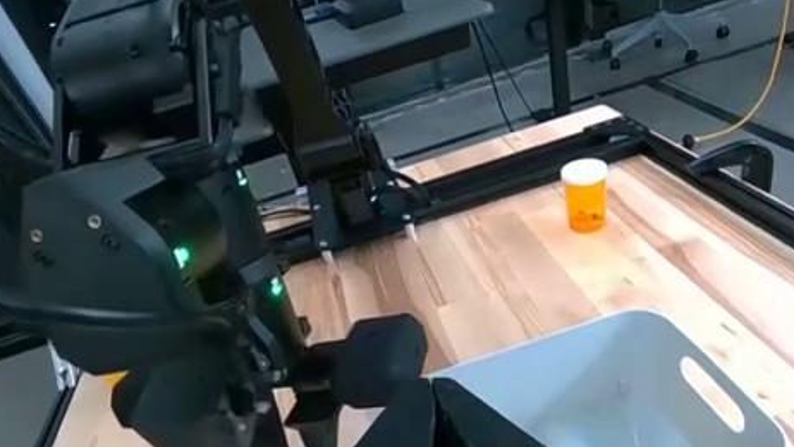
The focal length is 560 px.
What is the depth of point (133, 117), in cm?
22.2
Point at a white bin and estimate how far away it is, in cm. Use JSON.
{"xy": [588, 384], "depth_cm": 40.0}
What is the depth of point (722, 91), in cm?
281.5
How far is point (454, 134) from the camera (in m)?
3.072
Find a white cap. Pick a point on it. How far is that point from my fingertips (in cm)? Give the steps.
Where the fingertips would meet: at (439, 401), depth: about 10.9 cm
White cap: at (585, 172), depth: about 57.6 cm
Ahead = object depth - fingertip depth = 57.6 - 10.9 = 46.7 cm
Right of the fingertips: about 19.7 cm
Down from the fingertips: about -15.7 cm
Total distance = sqrt(ahead^2 + right^2 + down^2) = sqrt(46.7^2 + 19.7^2 + (-15.7)^2) = 53.1 cm
